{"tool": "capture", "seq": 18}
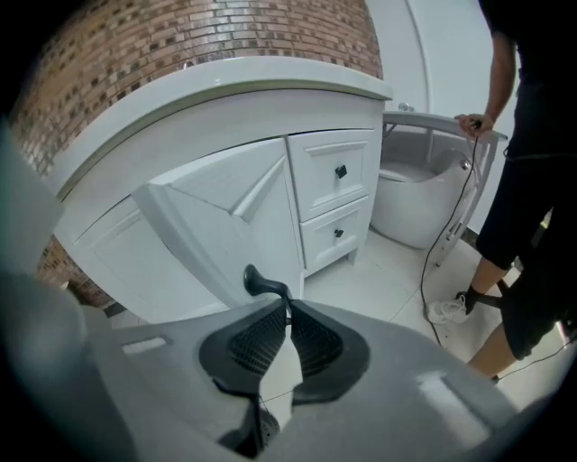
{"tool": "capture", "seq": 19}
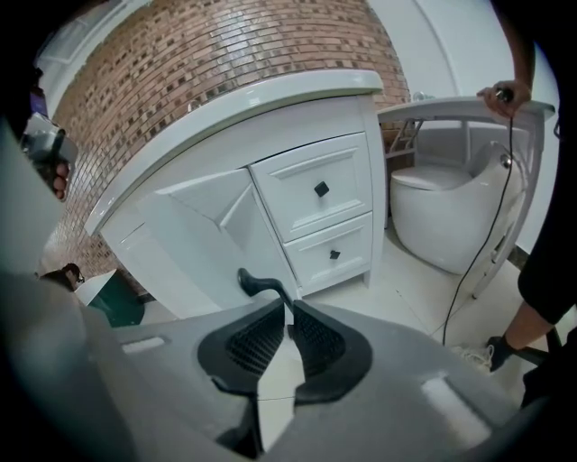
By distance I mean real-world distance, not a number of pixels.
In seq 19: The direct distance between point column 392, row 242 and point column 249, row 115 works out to 98.2 cm.
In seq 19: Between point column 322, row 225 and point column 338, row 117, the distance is 28.3 cm.
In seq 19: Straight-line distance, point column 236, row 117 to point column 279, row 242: 32.3 cm.
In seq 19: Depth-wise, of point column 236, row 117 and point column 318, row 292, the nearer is point column 236, row 117.
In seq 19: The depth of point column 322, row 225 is 38.8 cm.
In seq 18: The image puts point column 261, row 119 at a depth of 21.0 cm.
